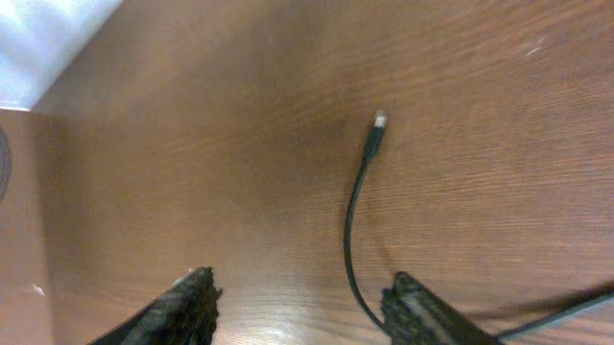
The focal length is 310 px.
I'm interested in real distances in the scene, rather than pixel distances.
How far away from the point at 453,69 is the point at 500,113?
36 millimetres

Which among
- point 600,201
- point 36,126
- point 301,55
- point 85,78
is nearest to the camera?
point 600,201

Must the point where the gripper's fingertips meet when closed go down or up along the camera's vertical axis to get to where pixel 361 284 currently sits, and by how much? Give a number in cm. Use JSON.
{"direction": "down", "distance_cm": 4.4}

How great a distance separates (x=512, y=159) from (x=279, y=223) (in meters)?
0.171

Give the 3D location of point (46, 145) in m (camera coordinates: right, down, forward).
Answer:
(-0.540, -0.055, 0.646)

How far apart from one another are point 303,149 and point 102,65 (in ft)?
1.317

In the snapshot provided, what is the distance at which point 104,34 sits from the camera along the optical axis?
1.490ft

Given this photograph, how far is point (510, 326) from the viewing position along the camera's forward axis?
0.165m

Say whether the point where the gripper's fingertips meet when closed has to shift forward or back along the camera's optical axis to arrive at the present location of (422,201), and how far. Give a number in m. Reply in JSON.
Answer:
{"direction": "forward", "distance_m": 0.096}

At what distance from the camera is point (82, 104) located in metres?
0.519

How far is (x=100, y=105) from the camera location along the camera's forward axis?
1.552ft

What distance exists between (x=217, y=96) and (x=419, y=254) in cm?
22.9

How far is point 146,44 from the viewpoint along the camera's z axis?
0.381 m

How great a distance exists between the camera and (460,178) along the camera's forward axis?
0.580 feet

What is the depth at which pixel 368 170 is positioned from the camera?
8.32 inches

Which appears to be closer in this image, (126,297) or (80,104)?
(126,297)

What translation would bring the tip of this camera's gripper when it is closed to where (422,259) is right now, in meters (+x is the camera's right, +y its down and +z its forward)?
(0.073, 0.020, 0.097)

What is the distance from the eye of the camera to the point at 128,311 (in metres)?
0.447

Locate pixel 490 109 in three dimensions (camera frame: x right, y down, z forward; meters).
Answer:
(0.100, -0.033, 0.166)

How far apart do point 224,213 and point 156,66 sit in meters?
0.203

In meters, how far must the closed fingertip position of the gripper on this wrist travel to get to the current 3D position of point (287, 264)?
0.170

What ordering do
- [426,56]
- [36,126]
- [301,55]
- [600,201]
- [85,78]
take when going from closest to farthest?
[600,201] < [426,56] < [301,55] < [85,78] < [36,126]

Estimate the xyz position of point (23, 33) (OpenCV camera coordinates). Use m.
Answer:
(-0.427, -0.211, 0.470)

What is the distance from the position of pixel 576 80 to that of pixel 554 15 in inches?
1.30

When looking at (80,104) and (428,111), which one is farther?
(80,104)

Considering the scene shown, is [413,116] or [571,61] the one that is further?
[413,116]

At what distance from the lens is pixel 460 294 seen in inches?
7.08
